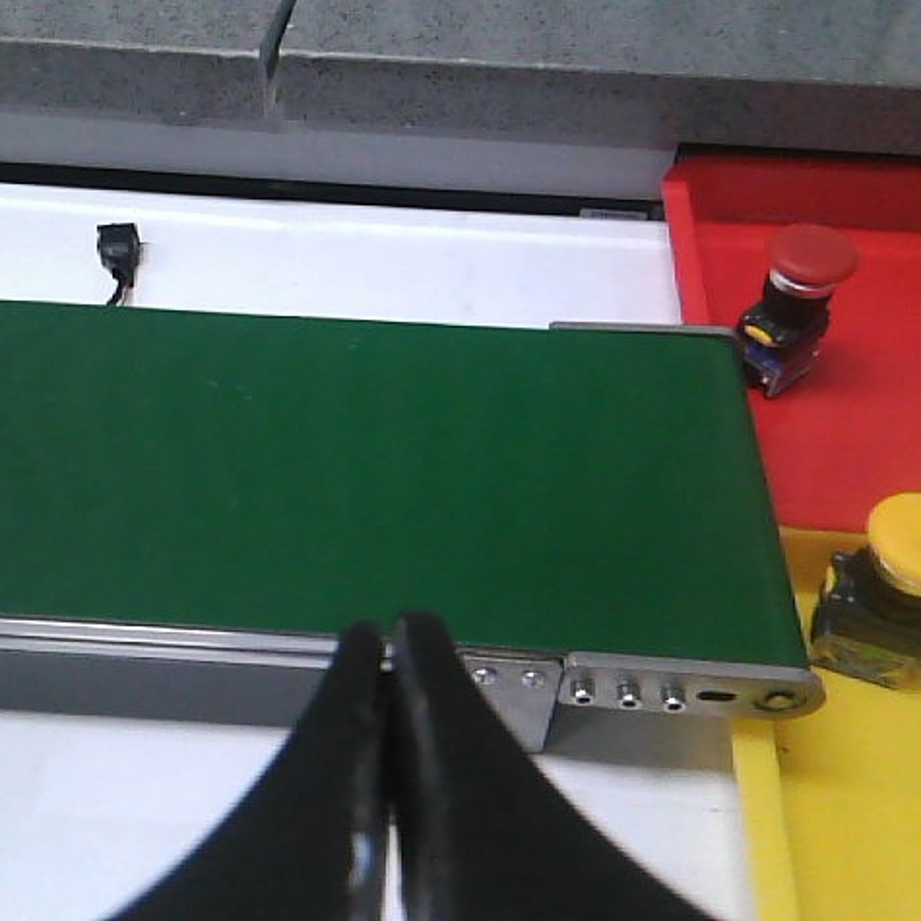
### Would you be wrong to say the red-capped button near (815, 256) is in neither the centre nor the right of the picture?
yes

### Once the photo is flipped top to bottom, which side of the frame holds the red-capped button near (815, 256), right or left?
right

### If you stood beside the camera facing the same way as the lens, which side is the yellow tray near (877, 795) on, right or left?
right

